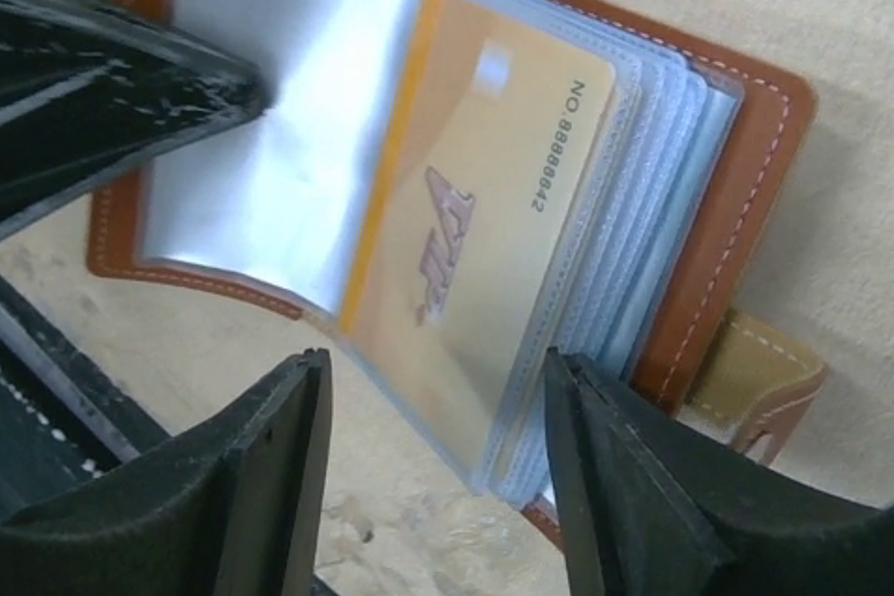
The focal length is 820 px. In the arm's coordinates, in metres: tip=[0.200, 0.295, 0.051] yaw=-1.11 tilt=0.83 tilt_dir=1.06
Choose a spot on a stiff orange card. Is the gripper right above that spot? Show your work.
Stiff orange card: pixel (484, 201)
Where the gripper would land: (478, 317)
Offset right in the image ≈ 0.000 m
Offset up in the image ≈ 0.022 m
Image right, in the arm's axes = (cos(yaw), sin(yaw)) = (cos(-1.11), sin(-1.11)) = (0.445, -0.896)
Image up, in the arm's axes = (-sin(yaw), cos(yaw)) = (0.896, 0.445)
Move = offset right · image right + offset up · image up = 0.000 · (0.445, -0.896) + 0.022 · (0.896, 0.445) = (0.020, 0.010) m
New position = tip + move = (0.200, 0.295) + (0.020, 0.010) = (0.220, 0.305) m
Length of the move = √(0.020² + 0.010²) = 0.022 m
Lined up (within 0.02 m)? 0.022 ≥ 0.02, so no
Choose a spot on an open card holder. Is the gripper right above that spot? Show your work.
Open card holder: pixel (765, 154)
Where the gripper would land: (478, 317)
Offset right in the image ≈ 0.051 m
Offset up in the image ≈ 0.035 m
Image right, in the arm's axes = (cos(yaw), sin(yaw)) = (cos(-1.11), sin(-1.11)) = (0.445, -0.896)
Image up, in the arm's axes = (-sin(yaw), cos(yaw)) = (0.896, 0.445)
Move = offset right · image right + offset up · image up = 0.051 · (0.445, -0.896) + 0.035 · (0.896, 0.445) = (0.054, -0.030) m
New position = tip + move = (0.200, 0.295) + (0.054, -0.030) = (0.254, 0.265) m
Length of the move = √(0.054² + (-0.030)²) = 0.062 m
Lined up (within 0.02 m)? 0.062 ≥ 0.02, so no
